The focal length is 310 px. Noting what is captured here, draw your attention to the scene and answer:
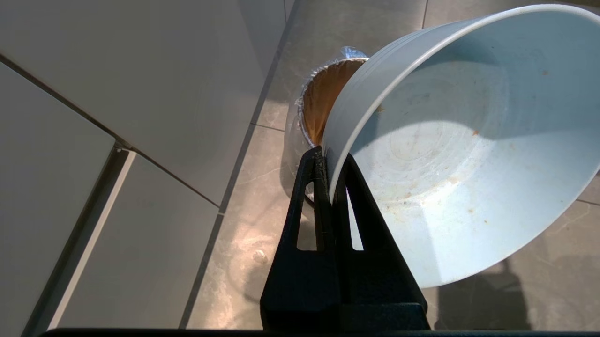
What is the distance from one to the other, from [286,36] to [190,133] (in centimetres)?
55.6

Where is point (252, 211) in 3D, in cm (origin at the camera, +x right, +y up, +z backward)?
(-11.0, -9.0, -71.4)

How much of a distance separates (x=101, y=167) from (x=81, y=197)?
0.03 metres

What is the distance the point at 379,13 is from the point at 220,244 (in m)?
0.77

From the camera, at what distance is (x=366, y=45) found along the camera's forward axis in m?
0.85

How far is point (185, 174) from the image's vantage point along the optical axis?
1.435ft

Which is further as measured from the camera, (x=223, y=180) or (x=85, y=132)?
(x=223, y=180)

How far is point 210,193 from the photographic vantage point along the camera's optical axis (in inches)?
21.50

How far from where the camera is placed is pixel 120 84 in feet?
0.90

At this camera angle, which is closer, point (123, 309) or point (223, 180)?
point (123, 309)

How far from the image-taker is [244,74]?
1.891 ft

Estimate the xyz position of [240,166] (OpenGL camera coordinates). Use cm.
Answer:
(-14.7, 1.7, -75.3)

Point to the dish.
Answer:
(463,155)

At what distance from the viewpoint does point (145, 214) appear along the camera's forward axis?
1.191ft

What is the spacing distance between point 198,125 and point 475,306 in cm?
66.2

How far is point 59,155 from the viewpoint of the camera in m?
0.23

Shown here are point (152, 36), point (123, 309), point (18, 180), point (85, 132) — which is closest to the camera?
point (18, 180)

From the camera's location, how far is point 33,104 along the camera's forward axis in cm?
20.6
